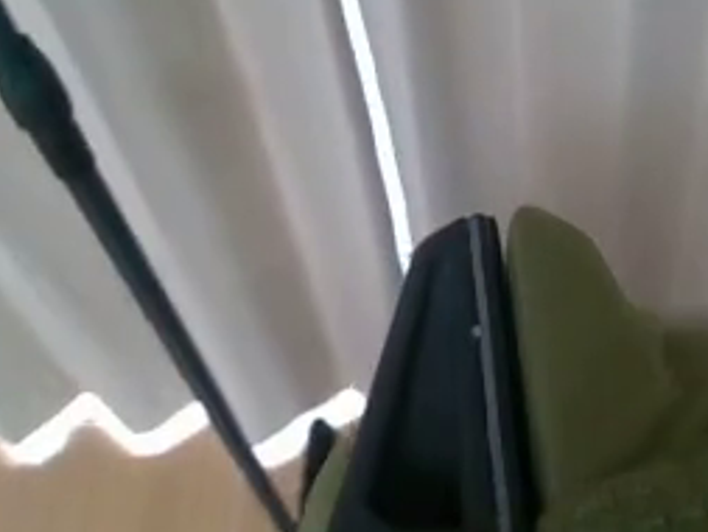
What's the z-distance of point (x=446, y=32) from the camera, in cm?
69.0 centimeters

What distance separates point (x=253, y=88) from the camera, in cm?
78.7 centimeters

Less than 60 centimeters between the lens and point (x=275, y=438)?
no

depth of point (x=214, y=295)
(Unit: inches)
38.3 inches

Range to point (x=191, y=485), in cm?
123.7 centimeters

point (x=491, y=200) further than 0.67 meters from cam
yes

